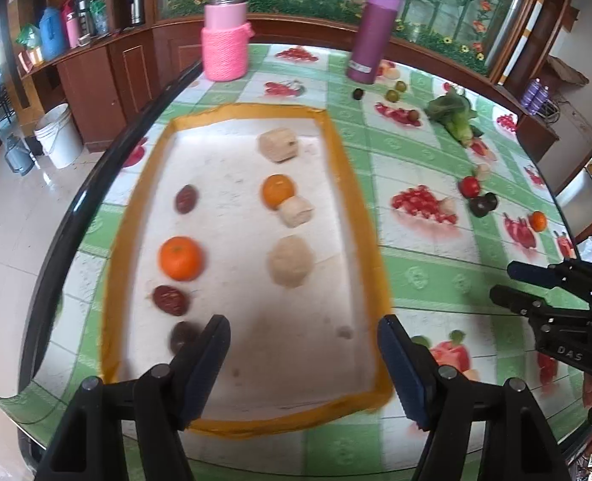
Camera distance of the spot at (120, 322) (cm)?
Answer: 15 cm or so.
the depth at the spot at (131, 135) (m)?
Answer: Looks like 0.27 m.
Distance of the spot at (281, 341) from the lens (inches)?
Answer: Approximately 7 in.
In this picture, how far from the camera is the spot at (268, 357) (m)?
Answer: I'd estimate 0.17 m.
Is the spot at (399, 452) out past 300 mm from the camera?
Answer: no
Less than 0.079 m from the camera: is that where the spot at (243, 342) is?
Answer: no
